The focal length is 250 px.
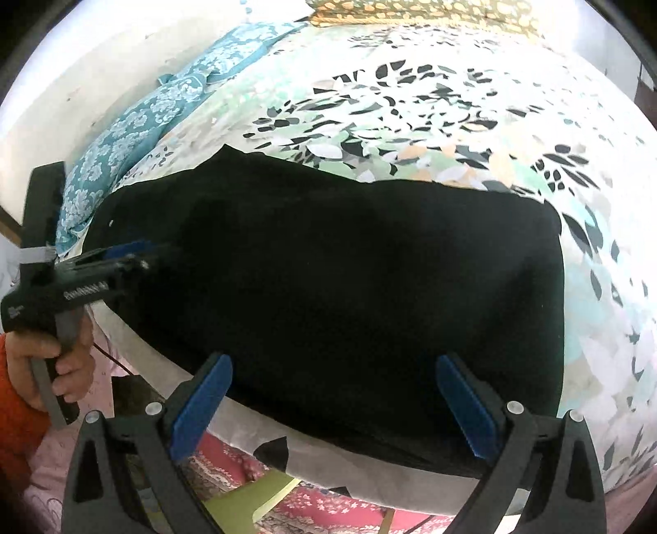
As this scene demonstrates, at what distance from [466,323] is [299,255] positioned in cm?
10.9

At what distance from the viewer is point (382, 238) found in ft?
0.497

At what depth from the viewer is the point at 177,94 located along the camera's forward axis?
521 mm

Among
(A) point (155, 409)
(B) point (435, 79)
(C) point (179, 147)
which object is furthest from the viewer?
(C) point (179, 147)

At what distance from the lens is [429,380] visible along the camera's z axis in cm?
11.5

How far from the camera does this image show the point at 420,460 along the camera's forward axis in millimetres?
101

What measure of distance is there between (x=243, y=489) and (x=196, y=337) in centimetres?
26.4

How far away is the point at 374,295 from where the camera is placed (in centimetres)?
14.0

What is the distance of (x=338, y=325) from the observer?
139mm

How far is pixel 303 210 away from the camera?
17.8cm

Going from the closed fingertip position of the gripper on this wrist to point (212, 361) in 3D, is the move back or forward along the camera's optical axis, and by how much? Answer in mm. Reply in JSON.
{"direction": "back", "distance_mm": 35}

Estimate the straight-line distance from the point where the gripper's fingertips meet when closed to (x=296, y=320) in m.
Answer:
0.031

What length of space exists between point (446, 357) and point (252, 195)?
197mm

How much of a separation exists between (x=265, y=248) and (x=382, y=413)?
0.129 meters

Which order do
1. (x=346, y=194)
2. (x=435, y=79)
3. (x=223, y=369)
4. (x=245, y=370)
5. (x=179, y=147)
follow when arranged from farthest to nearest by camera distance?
(x=179, y=147), (x=435, y=79), (x=346, y=194), (x=245, y=370), (x=223, y=369)

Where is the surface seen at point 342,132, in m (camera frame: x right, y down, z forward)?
(0.015, -0.178, 0.264)

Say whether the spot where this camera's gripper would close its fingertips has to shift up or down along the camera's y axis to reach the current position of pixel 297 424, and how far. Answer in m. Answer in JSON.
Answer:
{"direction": "down", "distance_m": 0.046}

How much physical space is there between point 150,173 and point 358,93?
0.457m

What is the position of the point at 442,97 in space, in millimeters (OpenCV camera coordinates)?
(153, -250, 250)

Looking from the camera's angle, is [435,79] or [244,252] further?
[435,79]

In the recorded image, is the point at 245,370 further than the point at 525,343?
Yes

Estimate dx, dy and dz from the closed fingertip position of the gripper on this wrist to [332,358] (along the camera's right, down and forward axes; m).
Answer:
(0.000, 0.005, 0.004)

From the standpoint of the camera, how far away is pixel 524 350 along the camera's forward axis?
10.3 cm

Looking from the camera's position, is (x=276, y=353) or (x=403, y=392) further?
(x=276, y=353)

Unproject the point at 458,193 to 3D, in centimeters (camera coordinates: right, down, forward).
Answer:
(8.7, -6.0, 14.9)

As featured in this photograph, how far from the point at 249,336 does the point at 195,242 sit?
109mm

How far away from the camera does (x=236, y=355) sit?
15.0cm
